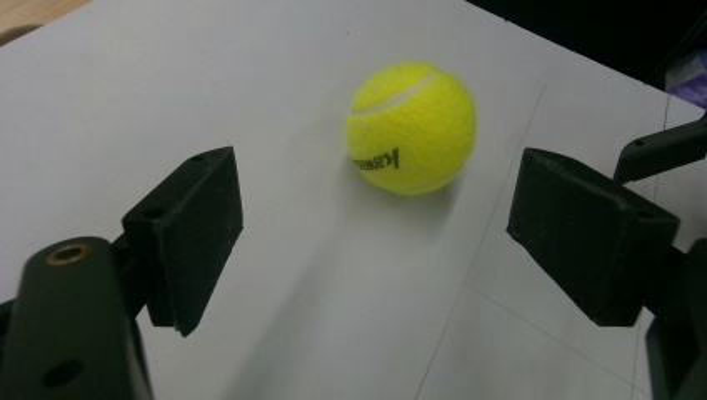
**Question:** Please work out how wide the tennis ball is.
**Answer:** Around 6 cm, I'd say.

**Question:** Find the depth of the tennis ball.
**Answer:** 16 cm from the camera.

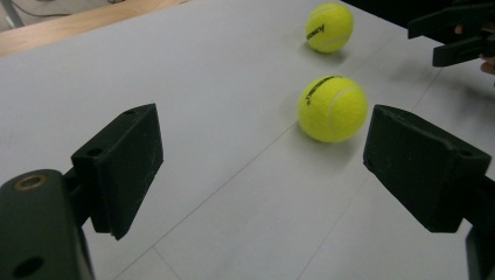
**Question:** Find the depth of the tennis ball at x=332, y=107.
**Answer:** 22 cm from the camera.

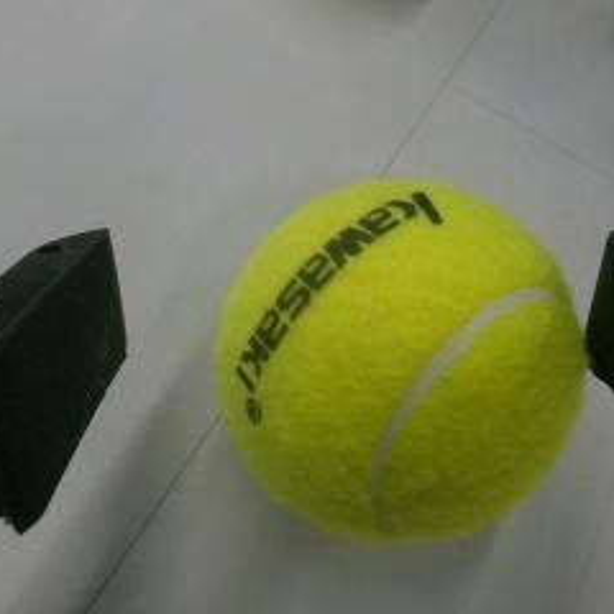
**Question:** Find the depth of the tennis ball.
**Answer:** 8 cm from the camera.

